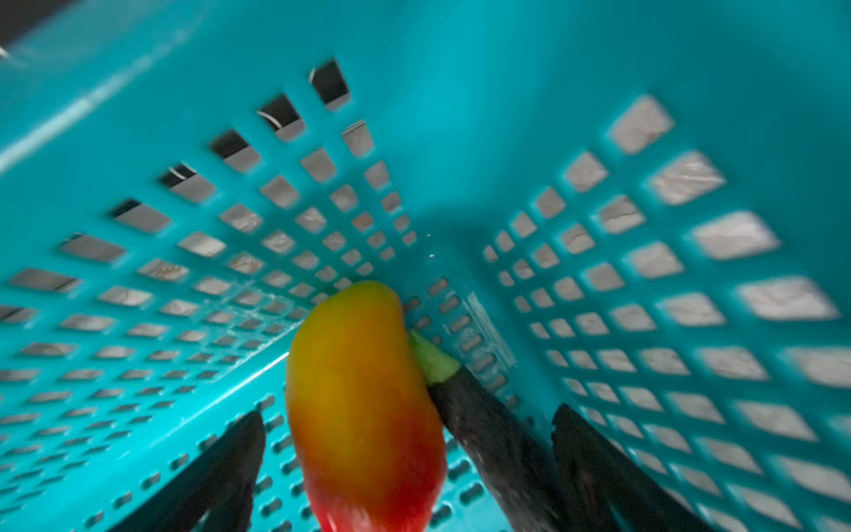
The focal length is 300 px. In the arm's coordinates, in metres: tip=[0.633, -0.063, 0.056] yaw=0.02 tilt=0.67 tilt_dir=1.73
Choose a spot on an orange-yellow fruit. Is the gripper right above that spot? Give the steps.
Orange-yellow fruit: at (364, 422)
Where the gripper would land: (407, 427)
Error right in the image ≈ -0.011 m
Error up in the image ≈ 0.005 m
Image right, in the arm's axes = (cos(yaw), sin(yaw)) = (cos(0.02), sin(0.02)) = (1.000, 0.020)
Image up, in the arm's axes = (-sin(yaw), cos(yaw)) = (-0.020, 1.000)
Move = error right * image right + error up * image up = -0.011 * (1.000, 0.020) + 0.005 * (-0.020, 1.000) = (-0.011, 0.005) m
Target = tip + move = (0.633, -0.063) + (-0.011, 0.005) = (0.622, -0.058) m
Length of the move = sqrt((-0.011)^2 + 0.005^2) = 0.012 m
Lined up (within 0.02 m)? 0.012 < 0.02, so yes
